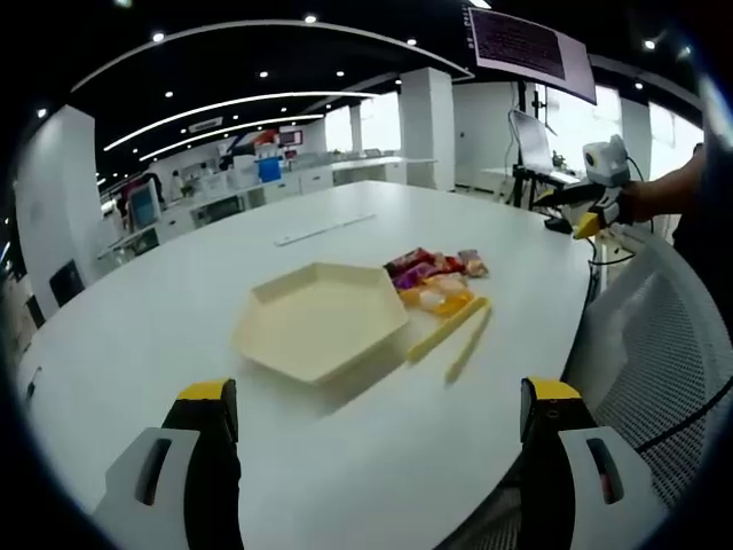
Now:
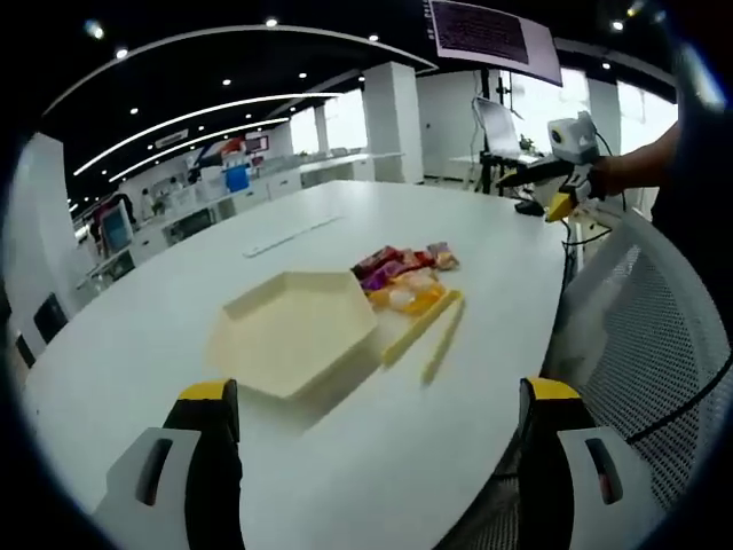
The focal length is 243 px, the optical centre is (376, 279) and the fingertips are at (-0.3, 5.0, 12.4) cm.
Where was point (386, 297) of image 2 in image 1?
[417, 296]
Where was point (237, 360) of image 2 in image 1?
[264, 342]
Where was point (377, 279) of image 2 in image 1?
[408, 278]
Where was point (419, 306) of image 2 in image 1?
[448, 308]
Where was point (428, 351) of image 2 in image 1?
[453, 352]
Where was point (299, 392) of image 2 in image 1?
[323, 378]
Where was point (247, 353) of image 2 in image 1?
[275, 336]
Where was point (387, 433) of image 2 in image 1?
[406, 428]
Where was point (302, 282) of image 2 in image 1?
[334, 274]
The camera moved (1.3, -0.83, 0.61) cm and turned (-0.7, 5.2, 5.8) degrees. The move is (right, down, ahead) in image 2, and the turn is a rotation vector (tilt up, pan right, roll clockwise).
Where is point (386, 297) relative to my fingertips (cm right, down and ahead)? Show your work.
Same point in image 1: (417, 296)
Lens distortion: small
Without the rotation = (417, 296) rotated by (0.7, -5.2, -5.8) degrees = (396, 290)
Shift in x = 396 - 386 = 10 px
Pixels from centre = 396 - 376 = 20 px
Depth = (focal length * move right - pixels from centre * move ahead) / shift = (243 * 1.3 - 20 * 0.61) / 10 = (315.9 - 12.2) / 10 = 303.7 / 10 = 30.4 cm
Right of the camera = (x - centre x) * depth / focal length = (386 - 376) * 30.4 / 243 = 1.3 cm
Down from the camera = (y - centre y) * depth / focal length = (297 - 279) * 30.4 / 243 = 2.3 cm
From the fingertips = (right, down, depth) - fingertips = (1.3, 2.3, 30.4) - (-0.3, 5.0, 12.4) = (1.6, -2.7, 18.0) cm
Between the fingers? no
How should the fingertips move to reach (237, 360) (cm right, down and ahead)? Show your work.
Same point in image 1: (264, 342)
Lens distortion: too large to triangulate
Depth by eye ≈ 24.2 cm
Right of the camera ≈ -16.5 cm
Down from the camera ≈ 9.6 cm
From the fingertips = (right, down, depth) - fingertips = (-16.5, 9.6, 24.2) - (-0.3, 5.0, 12.4) = (-16.2, 4.6, 11.8) cm
Between the fingers? no
